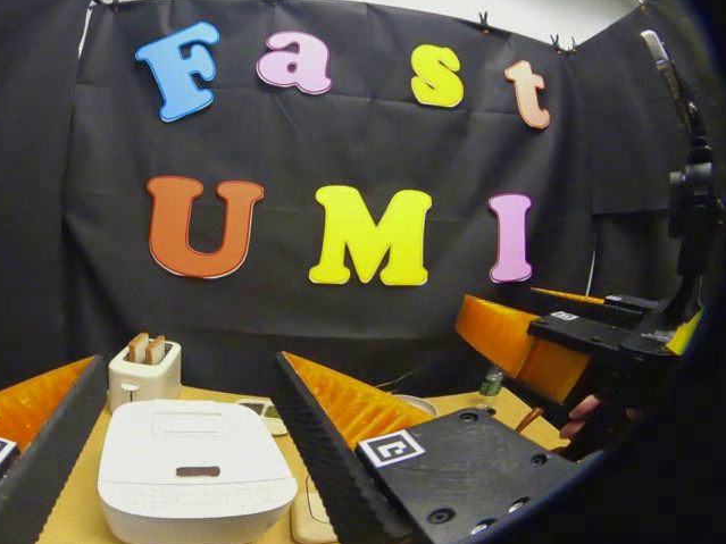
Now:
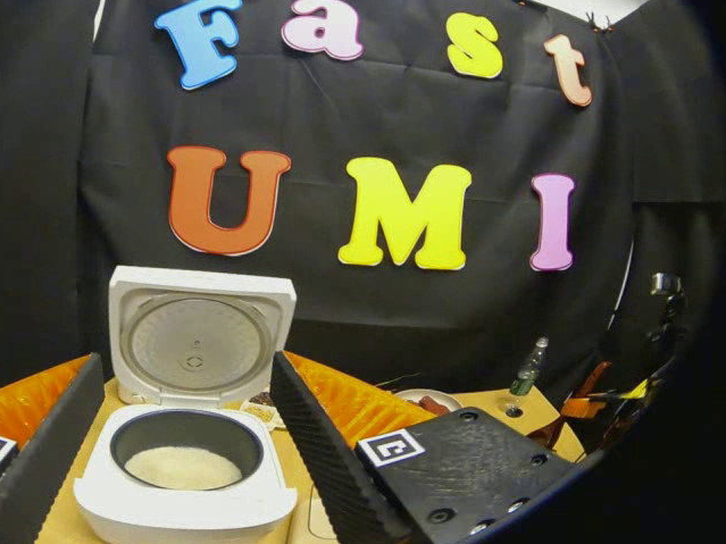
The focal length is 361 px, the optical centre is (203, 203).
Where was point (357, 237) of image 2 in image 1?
[326, 259]
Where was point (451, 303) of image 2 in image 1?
[415, 315]
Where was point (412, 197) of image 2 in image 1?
[377, 220]
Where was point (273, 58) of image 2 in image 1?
[247, 92]
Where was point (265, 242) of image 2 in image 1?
[240, 265]
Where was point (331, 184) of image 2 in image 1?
[301, 211]
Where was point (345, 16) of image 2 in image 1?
[317, 51]
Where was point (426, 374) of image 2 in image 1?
[402, 380]
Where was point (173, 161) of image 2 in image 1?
[153, 191]
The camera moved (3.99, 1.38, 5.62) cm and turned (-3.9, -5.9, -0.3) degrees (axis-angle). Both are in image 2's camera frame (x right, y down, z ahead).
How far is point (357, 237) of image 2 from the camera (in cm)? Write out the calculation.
In image 1: (326, 259)
Lens distortion: too large to triangulate
Depth by eye ≈ 81.6 cm
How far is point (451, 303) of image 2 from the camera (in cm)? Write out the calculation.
In image 1: (415, 315)
Lens distortion: too large to triangulate
Depth by eye ≈ 71.5 cm
